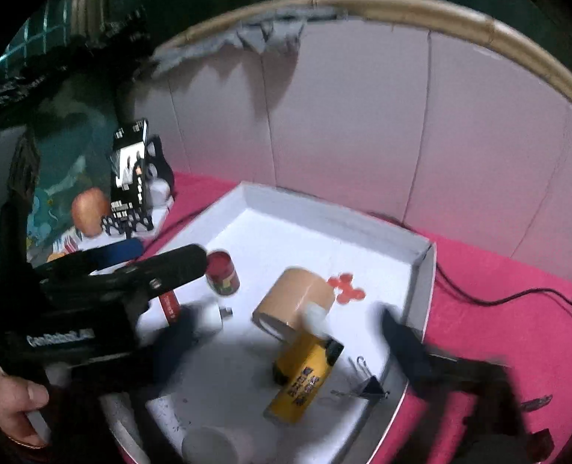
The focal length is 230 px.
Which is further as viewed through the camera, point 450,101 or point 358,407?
point 450,101

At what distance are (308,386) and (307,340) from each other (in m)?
0.037

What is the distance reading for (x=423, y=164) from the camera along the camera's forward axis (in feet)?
0.731

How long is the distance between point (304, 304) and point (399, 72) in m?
0.243

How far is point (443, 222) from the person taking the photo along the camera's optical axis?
9.86 inches

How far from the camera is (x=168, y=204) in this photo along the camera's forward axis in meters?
0.340

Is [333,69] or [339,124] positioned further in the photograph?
[339,124]

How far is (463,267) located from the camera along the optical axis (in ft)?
0.711

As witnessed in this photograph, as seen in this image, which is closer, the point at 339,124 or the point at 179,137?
the point at 339,124

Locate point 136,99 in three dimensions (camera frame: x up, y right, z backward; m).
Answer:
(0.289, -0.321, -0.350)

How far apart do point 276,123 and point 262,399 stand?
0.309m

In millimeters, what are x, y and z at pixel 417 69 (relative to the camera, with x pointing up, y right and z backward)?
(169, 134, -160)

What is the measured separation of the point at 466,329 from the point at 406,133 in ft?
0.723

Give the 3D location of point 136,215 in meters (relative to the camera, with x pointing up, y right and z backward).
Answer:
(0.025, -0.209, -0.270)

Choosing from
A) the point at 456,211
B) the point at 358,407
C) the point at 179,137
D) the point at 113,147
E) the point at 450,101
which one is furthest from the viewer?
the point at 179,137

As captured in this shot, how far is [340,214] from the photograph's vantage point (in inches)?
9.84

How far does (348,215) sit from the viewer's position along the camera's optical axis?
0.246 m

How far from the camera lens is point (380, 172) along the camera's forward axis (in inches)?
10.19

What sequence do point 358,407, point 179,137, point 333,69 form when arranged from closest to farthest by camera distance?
point 358,407
point 333,69
point 179,137

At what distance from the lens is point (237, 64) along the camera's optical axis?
24.0 centimetres

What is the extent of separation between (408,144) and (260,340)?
25.5cm

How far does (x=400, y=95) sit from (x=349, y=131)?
0.077 metres

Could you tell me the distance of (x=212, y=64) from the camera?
25.2cm
